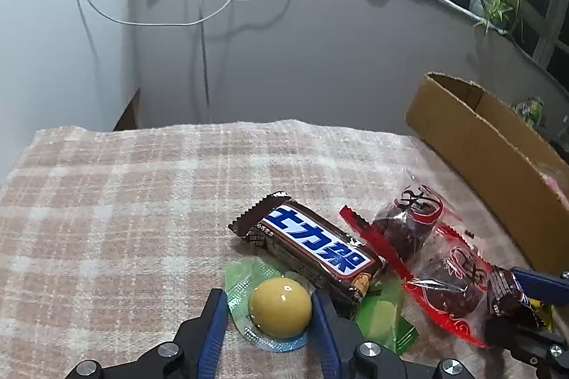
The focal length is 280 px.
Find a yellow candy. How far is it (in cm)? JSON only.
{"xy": [280, 307], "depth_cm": 10.5}
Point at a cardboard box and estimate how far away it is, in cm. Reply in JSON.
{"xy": [477, 135], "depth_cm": 17.3}
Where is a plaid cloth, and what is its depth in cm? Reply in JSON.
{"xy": [106, 241], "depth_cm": 12.9}
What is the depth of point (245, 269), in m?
0.128
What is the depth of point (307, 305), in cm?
10.8
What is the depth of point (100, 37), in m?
0.281
